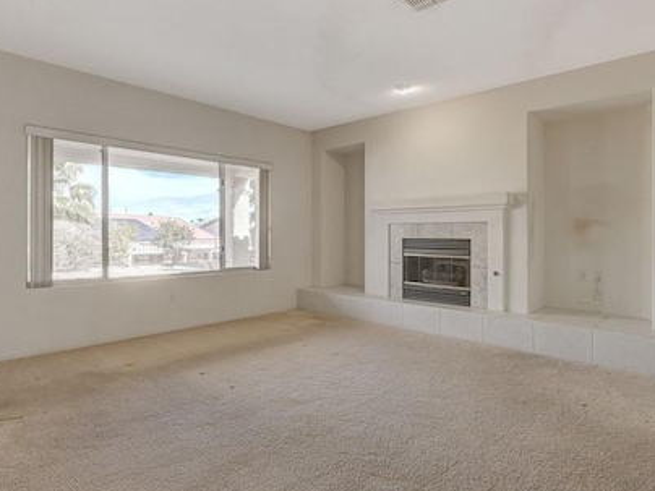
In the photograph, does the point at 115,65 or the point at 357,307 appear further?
the point at 357,307

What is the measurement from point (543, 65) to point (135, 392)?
4647mm

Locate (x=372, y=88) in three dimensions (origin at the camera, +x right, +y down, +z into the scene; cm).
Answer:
(46, -175, 461)

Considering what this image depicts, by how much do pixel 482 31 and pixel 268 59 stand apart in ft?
5.80

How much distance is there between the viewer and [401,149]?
5.61 meters

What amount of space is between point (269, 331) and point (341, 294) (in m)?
1.39

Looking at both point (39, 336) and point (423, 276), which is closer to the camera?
point (39, 336)

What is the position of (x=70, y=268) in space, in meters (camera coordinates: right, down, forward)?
(-2.60, 0.23, 3.82)

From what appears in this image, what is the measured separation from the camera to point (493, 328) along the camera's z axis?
15.0 feet

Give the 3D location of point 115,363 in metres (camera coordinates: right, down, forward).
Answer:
(-1.89, 1.05, 3.44)

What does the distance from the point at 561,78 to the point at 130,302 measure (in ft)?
16.5

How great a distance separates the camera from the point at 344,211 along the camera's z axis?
691 cm

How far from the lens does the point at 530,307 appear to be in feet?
15.6

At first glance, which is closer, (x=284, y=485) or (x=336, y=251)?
(x=284, y=485)

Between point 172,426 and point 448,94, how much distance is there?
4519 millimetres

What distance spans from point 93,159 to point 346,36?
2.80m

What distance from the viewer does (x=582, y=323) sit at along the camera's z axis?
4.29 m

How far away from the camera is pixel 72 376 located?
3075 millimetres

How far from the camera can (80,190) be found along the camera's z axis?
3.88m

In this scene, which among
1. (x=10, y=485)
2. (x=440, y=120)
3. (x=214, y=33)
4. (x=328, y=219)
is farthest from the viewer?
(x=328, y=219)

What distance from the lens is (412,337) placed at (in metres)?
4.75

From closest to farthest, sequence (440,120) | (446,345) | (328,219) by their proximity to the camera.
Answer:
(446,345) < (440,120) < (328,219)

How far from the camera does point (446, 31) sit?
332 cm
